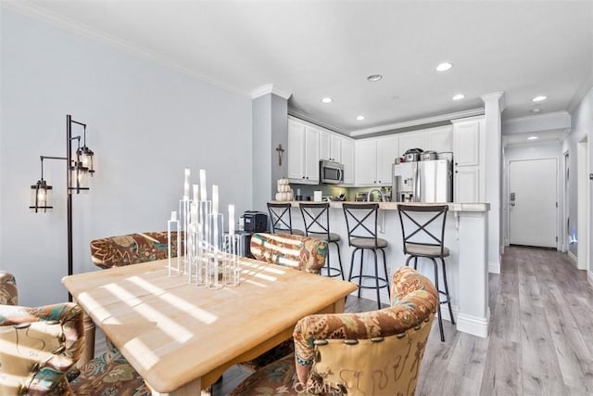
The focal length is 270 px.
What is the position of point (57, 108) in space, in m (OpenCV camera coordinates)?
(-2.05, -0.77, 2.32)

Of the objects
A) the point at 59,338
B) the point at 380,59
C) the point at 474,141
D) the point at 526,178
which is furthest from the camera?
the point at 526,178

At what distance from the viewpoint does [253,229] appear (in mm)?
3447

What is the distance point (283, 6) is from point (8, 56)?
85.6 inches

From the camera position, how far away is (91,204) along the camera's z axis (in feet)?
8.16

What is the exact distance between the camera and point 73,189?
2.35 meters

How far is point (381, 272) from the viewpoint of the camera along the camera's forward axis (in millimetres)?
2953

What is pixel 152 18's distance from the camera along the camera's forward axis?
7.66ft

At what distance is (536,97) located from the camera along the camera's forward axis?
4113 mm

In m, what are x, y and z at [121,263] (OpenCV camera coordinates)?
(-1.14, 0.43, 1.77)

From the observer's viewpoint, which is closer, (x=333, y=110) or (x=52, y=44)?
(x=52, y=44)

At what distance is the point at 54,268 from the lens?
7.51 ft

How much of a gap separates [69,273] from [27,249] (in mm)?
377

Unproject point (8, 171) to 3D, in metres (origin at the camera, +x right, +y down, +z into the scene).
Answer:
(-2.22, -0.21, 2.08)

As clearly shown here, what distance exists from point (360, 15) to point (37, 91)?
2.75 m

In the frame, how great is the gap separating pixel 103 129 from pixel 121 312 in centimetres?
226

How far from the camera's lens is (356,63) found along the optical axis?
3.09 metres

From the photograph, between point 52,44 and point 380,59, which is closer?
point 52,44

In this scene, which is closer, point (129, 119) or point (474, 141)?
point (129, 119)

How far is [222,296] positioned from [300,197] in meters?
4.01

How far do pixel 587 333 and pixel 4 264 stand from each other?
4.74 m

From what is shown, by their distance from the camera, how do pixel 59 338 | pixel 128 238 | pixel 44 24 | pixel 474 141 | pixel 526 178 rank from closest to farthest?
pixel 59 338, pixel 128 238, pixel 44 24, pixel 474 141, pixel 526 178

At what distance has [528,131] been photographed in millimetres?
5234
